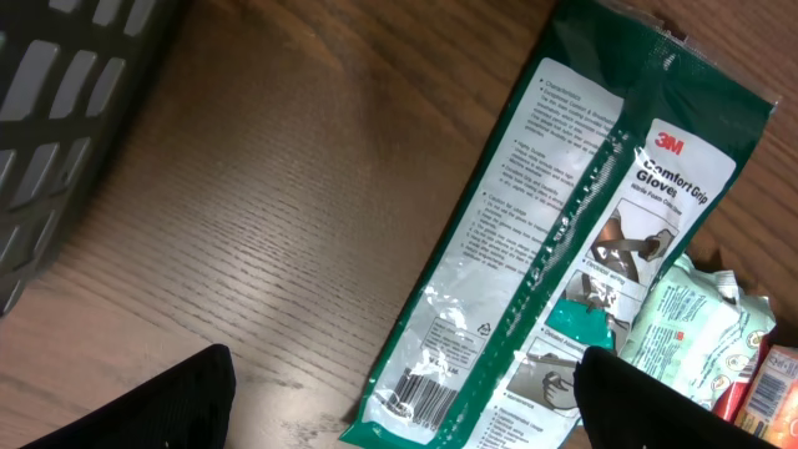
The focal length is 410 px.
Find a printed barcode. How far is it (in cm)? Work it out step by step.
Pixel: (422, 399)
Opposite edges: (395, 386), (445, 411)
Span in the image = √((445 - 395)² + (411 - 386)²) = 56 px
Physical span ≈ 3.6 cm
Depth = focal length × physical span / span in the image = 410 × 3.6 / 56 = 26.4 cm
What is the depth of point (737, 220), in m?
0.259
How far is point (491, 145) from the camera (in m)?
0.227
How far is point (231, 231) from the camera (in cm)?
23.1
